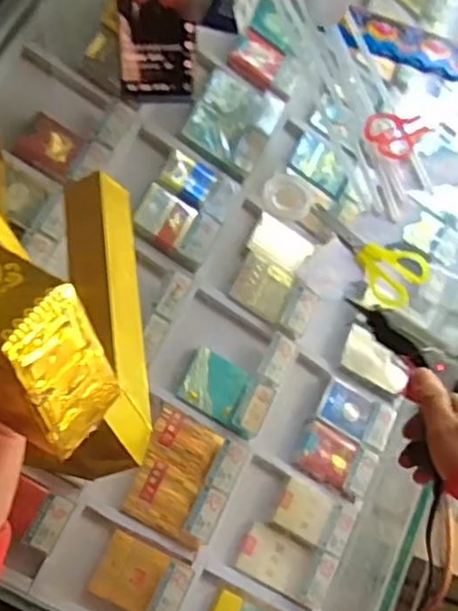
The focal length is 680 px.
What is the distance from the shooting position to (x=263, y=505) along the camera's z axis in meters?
0.708

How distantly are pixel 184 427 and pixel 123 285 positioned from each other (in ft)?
0.646

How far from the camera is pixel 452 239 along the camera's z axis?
90.3 centimetres

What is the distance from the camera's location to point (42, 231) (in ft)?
2.298

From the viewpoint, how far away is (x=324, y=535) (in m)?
0.712

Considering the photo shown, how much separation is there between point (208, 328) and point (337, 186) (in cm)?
25.4

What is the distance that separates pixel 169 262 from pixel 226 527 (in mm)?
285

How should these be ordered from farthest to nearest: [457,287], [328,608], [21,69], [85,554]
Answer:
[457,287] → [21,69] → [328,608] → [85,554]

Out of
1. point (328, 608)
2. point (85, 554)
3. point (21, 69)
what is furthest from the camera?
point (21, 69)

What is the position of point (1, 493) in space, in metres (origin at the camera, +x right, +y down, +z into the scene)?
(-0.097, 0.080, 0.274)

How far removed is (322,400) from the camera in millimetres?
769

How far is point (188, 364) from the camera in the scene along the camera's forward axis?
0.738 m

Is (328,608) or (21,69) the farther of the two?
(21,69)

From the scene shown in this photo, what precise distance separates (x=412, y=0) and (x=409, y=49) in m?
0.301

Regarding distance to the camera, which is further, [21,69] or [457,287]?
[457,287]

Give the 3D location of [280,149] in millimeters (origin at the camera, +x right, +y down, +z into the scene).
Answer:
(57, -176, 870)

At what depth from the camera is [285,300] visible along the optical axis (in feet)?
2.603

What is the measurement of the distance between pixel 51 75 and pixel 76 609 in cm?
56.2

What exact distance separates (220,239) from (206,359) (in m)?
0.134

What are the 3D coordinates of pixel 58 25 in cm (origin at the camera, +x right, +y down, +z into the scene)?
(-19.0, -29.6, 79.7)

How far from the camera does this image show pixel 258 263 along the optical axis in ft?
2.621

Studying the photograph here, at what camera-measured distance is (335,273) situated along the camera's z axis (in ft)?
2.141
